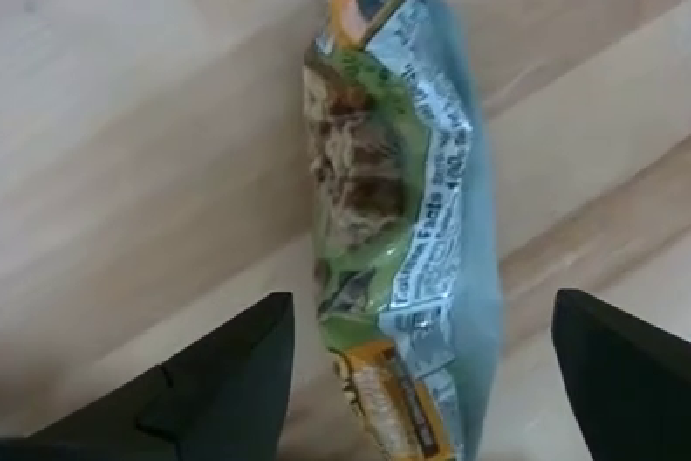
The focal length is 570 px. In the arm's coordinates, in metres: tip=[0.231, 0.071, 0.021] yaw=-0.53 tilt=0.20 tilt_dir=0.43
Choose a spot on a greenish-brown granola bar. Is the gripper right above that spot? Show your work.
Greenish-brown granola bar: at (398, 245)
Where the gripper would land: (428, 302)
Error right in the picture ≈ -0.007 m
Error up in the picture ≈ 0.013 m
Picture right, in the arm's axes = (cos(yaw), sin(yaw)) = (cos(-0.53), sin(-0.53)) = (0.863, -0.506)
Picture up, in the arm's axes = (-sin(yaw), cos(yaw)) = (0.506, 0.863)
Move = error right × picture right + error up × picture up = -0.007 × (0.863, -0.506) + 0.013 × (0.506, 0.863) = (0.001, 0.015) m
Target = tip + move = (0.231, 0.071) + (0.001, 0.015) = (0.232, 0.086) m
Distance to move = √(0.001² + 0.015²) = 0.015 m
Lined up (within 0.02 m)? 0.015 < 0.02, so yes
